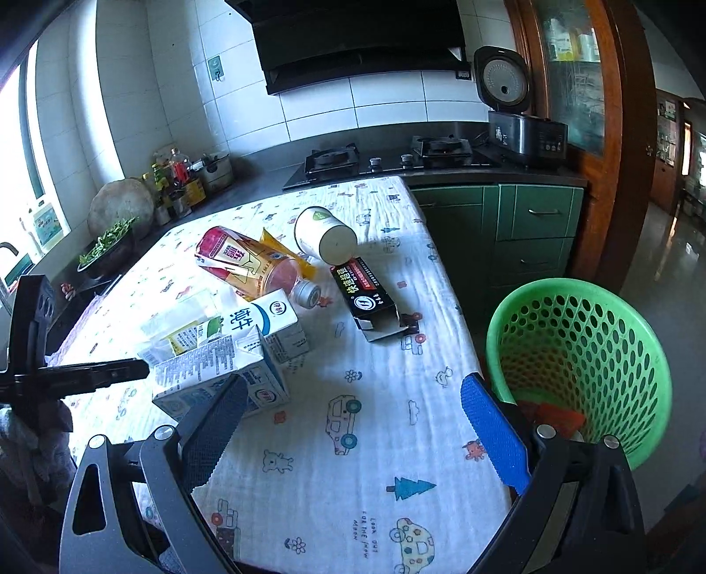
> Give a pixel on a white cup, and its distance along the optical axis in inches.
(x=327, y=236), 12.3 in
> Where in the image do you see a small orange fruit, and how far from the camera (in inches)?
This photo doesn't show any small orange fruit.
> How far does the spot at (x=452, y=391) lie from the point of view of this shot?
8.0 in.
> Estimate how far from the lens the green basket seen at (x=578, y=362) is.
12.4 in.
